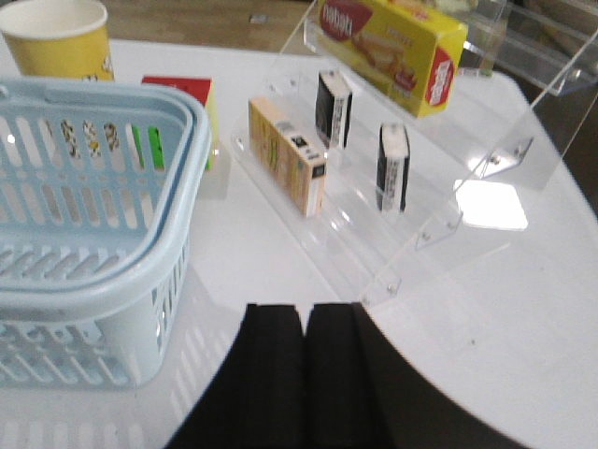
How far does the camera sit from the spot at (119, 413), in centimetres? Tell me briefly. The spot at (119, 413) sits 37.8 centimetres from the camera.
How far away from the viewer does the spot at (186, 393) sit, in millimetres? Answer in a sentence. The estimated depth of the spot at (186, 393) from the camera is 393 millimetres.
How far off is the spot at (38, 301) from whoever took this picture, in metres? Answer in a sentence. The spot at (38, 301) lies at roughly 0.236 metres from the camera.
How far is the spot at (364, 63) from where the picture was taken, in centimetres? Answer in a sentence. The spot at (364, 63) has a depth from the camera of 49.5 centimetres.
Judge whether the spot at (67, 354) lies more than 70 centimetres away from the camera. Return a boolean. false
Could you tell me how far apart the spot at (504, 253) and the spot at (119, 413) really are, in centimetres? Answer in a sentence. In the real scene, the spot at (504, 253) and the spot at (119, 413) are separated by 42.7 centimetres, point to point.
